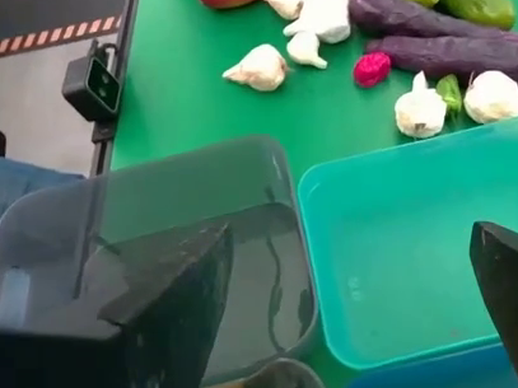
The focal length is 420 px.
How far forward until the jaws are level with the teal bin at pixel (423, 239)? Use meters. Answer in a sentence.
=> For the fingertips to be even with the teal bin at pixel (423, 239), the arm must advance 0.174 m.
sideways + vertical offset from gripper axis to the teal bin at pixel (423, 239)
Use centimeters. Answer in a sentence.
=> In the gripper's own frame, pointing the fingers straight at the teal bin at pixel (423, 239) calls for a shift of 6.5 cm to the right and 10.0 cm down.
